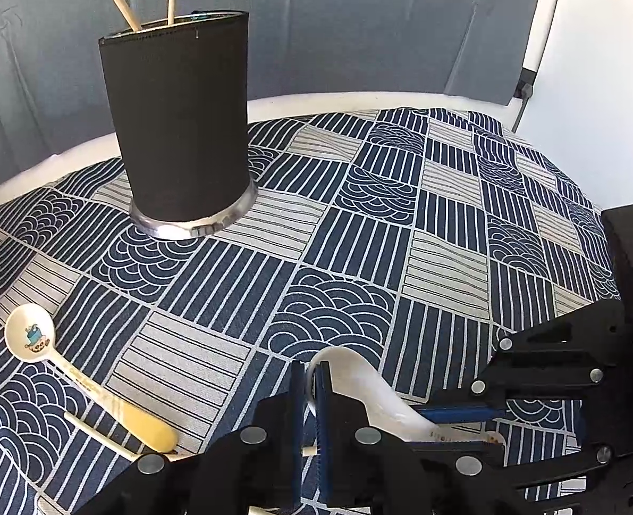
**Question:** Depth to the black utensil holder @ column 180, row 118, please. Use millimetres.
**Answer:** 183 millimetres

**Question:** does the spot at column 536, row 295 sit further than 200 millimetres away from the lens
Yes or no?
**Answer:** yes

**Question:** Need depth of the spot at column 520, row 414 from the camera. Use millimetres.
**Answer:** 168 millimetres

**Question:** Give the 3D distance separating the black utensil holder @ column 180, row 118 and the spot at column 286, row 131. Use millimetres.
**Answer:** 204 millimetres

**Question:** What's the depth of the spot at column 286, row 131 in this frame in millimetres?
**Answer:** 371 millimetres

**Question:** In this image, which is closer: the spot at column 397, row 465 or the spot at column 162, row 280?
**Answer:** the spot at column 397, row 465

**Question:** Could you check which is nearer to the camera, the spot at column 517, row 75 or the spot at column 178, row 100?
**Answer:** the spot at column 178, row 100

